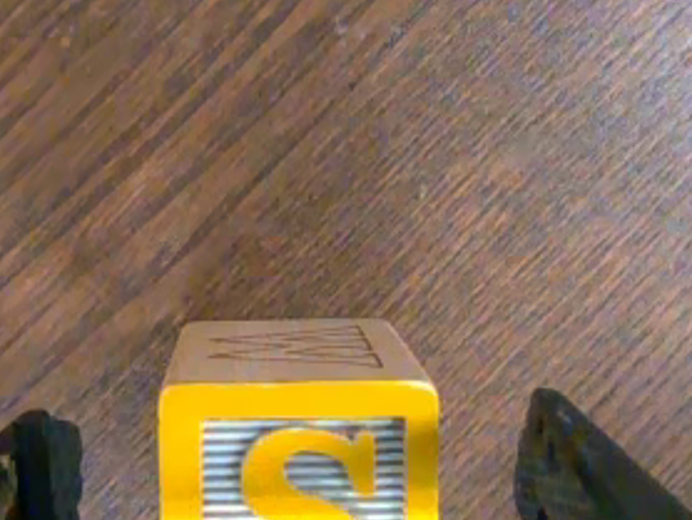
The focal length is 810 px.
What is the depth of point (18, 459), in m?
0.08
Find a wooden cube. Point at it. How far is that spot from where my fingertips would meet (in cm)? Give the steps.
Where the fingertips would meet: pixel (260, 454), depth ≈ 9.5 cm
Wooden cube: pixel (299, 404), depth ≈ 8.6 cm
Forward = object depth − fingertip depth = 8.6 − 9.5 = -0.9 cm
Right of the fingertips ≈ 0.4 cm
Down from the fingertips ≈ -0.8 cm
Distance = √(forward² + right² + down²) = √((-0.9)² + 0.4² + (-0.8)²) = 1.3 cm
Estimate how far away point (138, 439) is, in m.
0.12
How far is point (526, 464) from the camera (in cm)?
9.1
